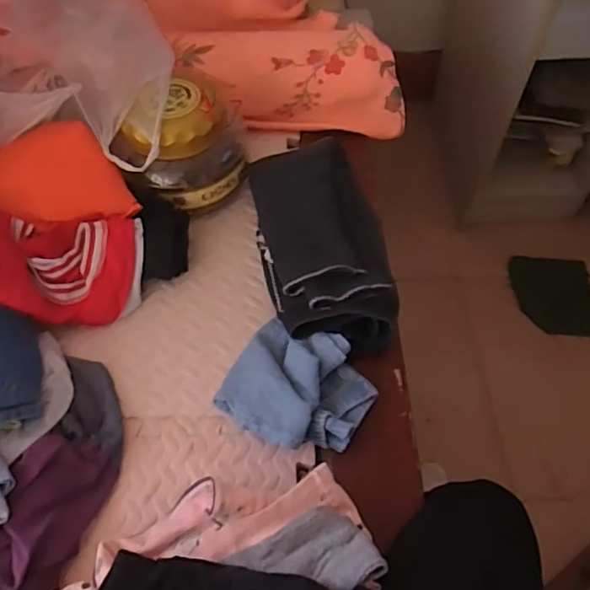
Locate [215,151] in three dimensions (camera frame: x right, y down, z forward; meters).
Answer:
(-0.117, -0.211, 0.831)

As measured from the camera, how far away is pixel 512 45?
125.8 centimetres

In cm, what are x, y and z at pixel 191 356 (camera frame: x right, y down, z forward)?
(-13.0, 7.7, 71.5)

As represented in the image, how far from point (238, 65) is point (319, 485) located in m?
0.640

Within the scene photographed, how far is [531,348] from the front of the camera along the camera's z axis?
4.694 feet

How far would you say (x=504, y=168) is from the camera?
154.1 cm

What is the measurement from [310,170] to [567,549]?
1.110 m

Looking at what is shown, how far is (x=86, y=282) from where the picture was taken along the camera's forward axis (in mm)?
717

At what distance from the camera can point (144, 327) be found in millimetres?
741

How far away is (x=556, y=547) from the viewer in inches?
52.03

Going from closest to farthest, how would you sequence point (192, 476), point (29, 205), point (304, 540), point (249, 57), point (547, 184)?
point (304, 540)
point (192, 476)
point (29, 205)
point (249, 57)
point (547, 184)

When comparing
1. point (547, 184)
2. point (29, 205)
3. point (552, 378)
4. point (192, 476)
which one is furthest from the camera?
point (547, 184)

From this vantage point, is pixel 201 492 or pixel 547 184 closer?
pixel 201 492

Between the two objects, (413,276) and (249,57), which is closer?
(249,57)

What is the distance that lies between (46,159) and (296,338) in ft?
1.269

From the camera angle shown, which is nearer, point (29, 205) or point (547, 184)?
point (29, 205)

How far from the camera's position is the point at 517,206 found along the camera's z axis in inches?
62.97

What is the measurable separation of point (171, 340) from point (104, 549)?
25.8 cm

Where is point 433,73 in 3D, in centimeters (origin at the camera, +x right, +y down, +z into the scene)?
(42.7, -68.2, 174.8)

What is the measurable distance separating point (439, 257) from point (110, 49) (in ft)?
3.651

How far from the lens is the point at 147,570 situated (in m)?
0.521

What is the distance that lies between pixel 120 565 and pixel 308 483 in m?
0.193

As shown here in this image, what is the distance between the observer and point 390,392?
675 mm
